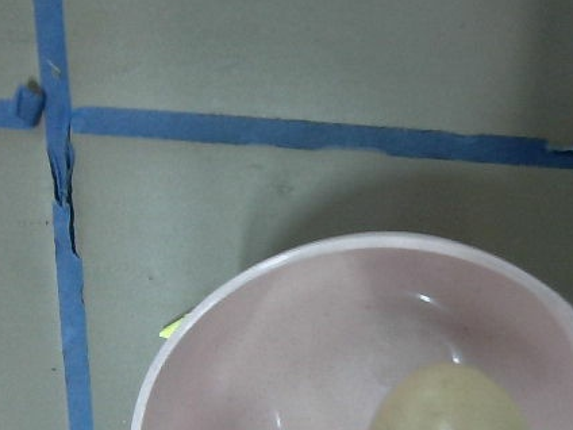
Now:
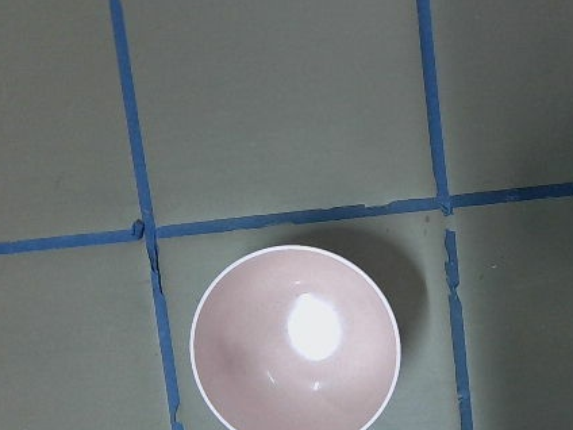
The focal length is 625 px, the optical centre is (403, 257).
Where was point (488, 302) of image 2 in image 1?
out of view
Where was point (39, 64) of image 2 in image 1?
out of view
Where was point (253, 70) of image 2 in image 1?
out of view
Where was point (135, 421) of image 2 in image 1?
out of view
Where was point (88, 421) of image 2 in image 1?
out of view
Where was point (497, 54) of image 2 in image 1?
out of view
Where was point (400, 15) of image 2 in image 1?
out of view
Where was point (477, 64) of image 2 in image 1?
out of view
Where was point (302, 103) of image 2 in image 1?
out of view
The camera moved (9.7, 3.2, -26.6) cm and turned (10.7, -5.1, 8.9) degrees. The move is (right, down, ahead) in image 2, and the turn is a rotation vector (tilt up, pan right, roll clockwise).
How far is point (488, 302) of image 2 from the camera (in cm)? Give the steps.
Match in image 1: out of view, so can't triangulate
Depth ≈ 49.3 cm
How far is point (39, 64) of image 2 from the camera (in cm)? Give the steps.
Match in image 1: out of view, so can't triangulate
Depth ≈ 49.8 cm
